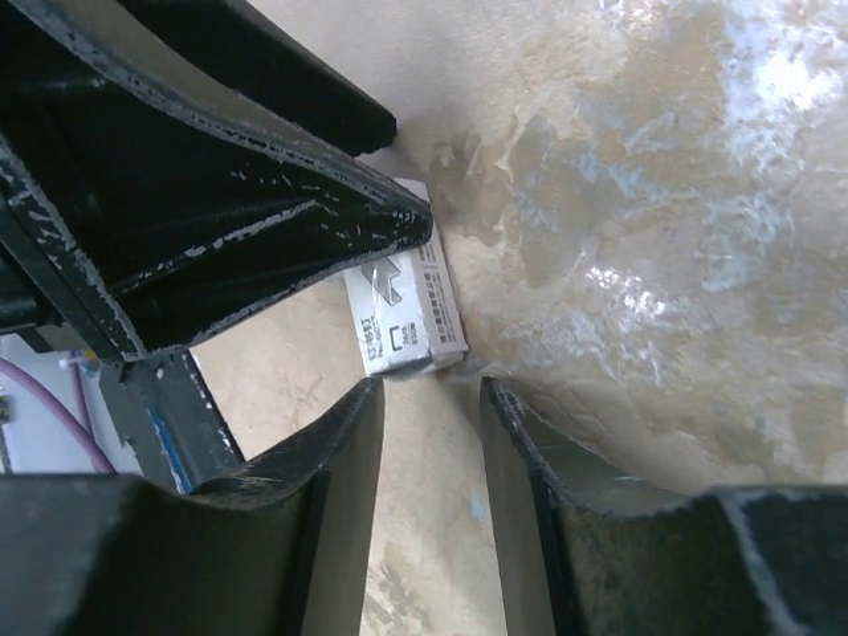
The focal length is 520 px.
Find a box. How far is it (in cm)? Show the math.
Position in the image: (404, 319)
Edges: (354, 320), (453, 294)
Size in the image = sqrt((453 - 354)^2 + (320 - 294)^2) = 102 px
True size ≈ 3.2 cm
Depth = focal length * true size / size in the image = 520 * 3.2 / 102 = 16.3 cm
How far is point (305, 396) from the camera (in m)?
0.221
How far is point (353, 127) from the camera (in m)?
0.162
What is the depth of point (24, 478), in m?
0.034
